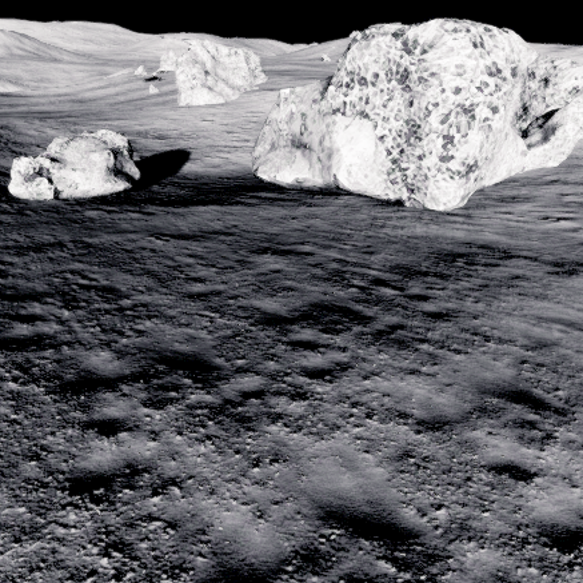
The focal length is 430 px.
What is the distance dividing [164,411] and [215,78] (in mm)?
66055

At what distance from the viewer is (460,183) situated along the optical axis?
19427mm

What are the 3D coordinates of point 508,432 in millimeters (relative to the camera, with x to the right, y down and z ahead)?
(3395, 2240, 6754)

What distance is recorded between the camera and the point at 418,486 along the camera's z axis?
5.57 metres

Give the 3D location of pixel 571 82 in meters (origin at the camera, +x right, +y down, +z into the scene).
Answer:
(19.43, -14.44, 32.28)

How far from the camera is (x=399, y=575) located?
442cm

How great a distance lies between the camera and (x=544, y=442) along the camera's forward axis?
21.8ft

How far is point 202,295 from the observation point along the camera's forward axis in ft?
34.2

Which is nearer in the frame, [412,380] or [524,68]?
[412,380]

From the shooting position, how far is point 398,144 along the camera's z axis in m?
19.3

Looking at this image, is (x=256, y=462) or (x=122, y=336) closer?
(x=256, y=462)

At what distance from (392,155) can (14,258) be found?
15.4 meters

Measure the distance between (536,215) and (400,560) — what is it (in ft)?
61.9

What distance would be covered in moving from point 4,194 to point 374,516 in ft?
69.3

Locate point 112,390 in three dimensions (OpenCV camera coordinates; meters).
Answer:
(-2.93, 1.63, 6.72)

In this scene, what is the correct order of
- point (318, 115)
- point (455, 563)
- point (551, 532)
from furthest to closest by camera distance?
point (318, 115) > point (551, 532) > point (455, 563)

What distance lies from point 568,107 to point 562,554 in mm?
29581

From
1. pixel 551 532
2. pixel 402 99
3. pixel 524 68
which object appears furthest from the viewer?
pixel 524 68

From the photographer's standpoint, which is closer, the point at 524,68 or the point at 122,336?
the point at 122,336

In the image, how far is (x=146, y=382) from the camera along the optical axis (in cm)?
700

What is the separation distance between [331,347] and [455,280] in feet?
18.7

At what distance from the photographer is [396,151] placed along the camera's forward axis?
19.5 m

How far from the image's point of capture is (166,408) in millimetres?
6440
